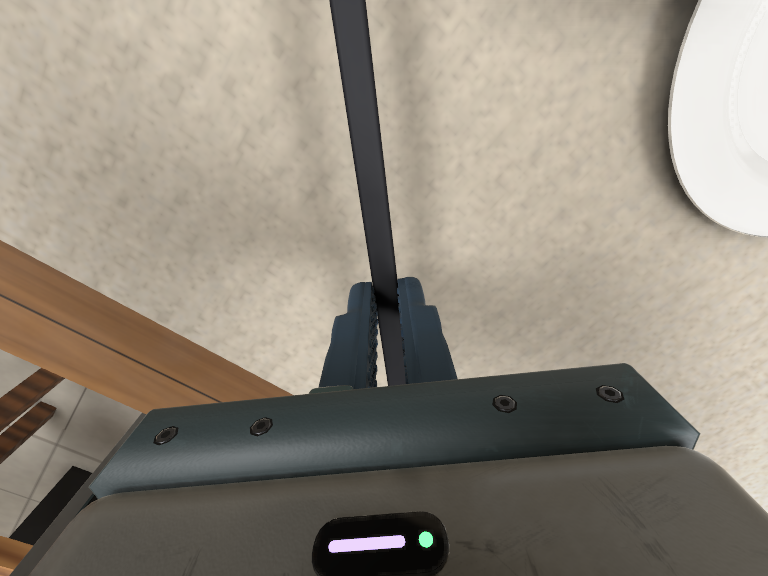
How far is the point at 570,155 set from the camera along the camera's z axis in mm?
178

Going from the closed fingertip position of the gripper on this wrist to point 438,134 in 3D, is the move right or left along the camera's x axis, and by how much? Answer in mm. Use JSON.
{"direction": "right", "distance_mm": 27}

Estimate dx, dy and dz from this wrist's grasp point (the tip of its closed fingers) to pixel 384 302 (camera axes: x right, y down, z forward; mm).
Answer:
(-1, 2, -2)

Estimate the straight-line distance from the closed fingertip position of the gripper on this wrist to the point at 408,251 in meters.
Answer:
0.049

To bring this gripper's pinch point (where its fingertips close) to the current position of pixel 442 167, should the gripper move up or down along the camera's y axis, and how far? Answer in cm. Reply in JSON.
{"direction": "up", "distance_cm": 7.0}

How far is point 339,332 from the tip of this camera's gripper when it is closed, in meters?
0.047

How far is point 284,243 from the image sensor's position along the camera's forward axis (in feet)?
0.656

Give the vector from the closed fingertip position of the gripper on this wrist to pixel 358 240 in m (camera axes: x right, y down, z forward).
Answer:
(-0.017, -0.033, 0.036)

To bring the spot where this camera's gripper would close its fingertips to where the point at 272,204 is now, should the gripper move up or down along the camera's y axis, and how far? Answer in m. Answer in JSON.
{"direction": "up", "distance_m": 0.052}

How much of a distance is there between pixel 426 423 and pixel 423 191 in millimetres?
146

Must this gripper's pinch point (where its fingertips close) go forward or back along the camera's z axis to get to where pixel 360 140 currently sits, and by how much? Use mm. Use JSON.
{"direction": "back", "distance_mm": 35}

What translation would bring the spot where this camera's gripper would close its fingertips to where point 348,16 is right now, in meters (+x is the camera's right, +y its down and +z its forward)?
(-0.013, -0.096, -0.052)

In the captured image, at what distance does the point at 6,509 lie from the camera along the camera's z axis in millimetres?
1639

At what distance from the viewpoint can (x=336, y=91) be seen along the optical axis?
165mm

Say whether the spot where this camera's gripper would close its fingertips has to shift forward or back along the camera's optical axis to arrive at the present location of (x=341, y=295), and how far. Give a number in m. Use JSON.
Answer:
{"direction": "forward", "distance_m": 0.052}

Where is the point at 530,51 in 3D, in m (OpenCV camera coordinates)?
(0.069, -0.111, 0.158)

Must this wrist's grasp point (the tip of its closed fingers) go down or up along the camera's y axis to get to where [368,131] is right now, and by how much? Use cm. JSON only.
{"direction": "up", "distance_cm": 6.4}

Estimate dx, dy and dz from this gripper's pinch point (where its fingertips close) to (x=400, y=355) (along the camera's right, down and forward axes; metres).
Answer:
(0.007, 0.031, 0.012)

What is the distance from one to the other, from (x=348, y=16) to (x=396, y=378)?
15.8cm
